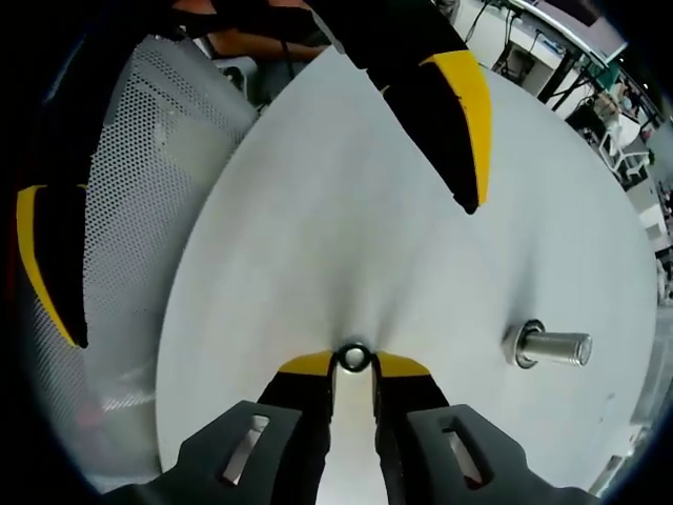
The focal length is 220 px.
Q: From this vantage point, how far off is the spot at column 394, row 340 in m? Tell me briefly.
A: Around 0.123 m.
Q: How much more distant than the spot at column 369, row 274 is the spot at column 518, row 146 in m? Tell me briefly.
A: Looks like 0.027 m.
Q: If you stretched a string from the white table near column 347, row 242 straight to the small metal washer near column 354, row 359, how long would it be in m? Tell me briefly.
A: Approximately 0.070 m.
Q: what is distance of the white table near column 347, row 242 to the camera
I need it in m. Answer in a sentence.
A: I'd estimate 0.137 m.
Q: Please tell me the depth of the small metal washer near column 354, row 359 as seen from the camera. I need it in m. Tell me briefly.
A: Looks like 0.119 m.
